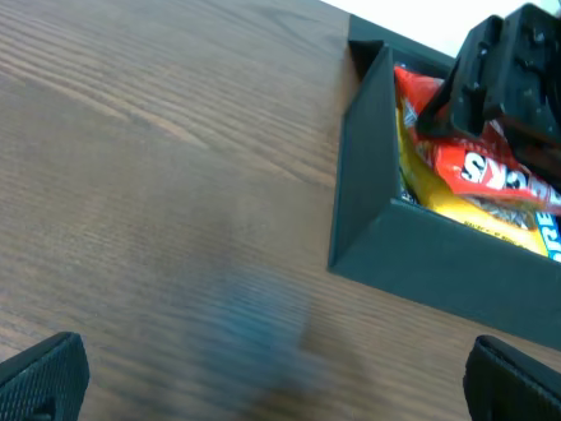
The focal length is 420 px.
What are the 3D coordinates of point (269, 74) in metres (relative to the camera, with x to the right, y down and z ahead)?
(-0.011, -0.129, 0.393)

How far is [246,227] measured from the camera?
271mm

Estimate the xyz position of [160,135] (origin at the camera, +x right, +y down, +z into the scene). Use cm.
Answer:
(-8.6, -5.3, 29.5)

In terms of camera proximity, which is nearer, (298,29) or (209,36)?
(209,36)

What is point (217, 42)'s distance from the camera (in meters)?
0.396

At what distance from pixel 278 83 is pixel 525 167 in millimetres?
222

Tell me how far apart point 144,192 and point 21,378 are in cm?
19.7

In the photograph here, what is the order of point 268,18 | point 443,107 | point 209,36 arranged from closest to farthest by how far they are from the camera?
point 443,107, point 209,36, point 268,18

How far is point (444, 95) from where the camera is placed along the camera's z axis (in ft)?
0.845

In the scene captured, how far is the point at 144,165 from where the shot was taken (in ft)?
0.897

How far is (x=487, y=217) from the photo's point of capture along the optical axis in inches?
10.86

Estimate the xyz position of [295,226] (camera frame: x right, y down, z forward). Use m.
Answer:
(0.010, 0.011, 0.286)

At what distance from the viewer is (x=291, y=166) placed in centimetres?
32.3

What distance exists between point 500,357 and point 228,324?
6.42 inches

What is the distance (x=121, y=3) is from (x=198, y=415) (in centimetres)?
36.5

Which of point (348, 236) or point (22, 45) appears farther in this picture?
point (22, 45)

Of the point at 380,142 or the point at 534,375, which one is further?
the point at 380,142

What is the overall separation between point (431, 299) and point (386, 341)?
0.154 feet

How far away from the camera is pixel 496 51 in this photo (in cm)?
21.8

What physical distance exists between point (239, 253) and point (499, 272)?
0.154m

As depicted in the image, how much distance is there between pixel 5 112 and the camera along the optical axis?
0.261 m

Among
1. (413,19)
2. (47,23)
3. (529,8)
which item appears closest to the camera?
(529,8)

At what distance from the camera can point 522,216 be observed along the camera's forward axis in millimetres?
287
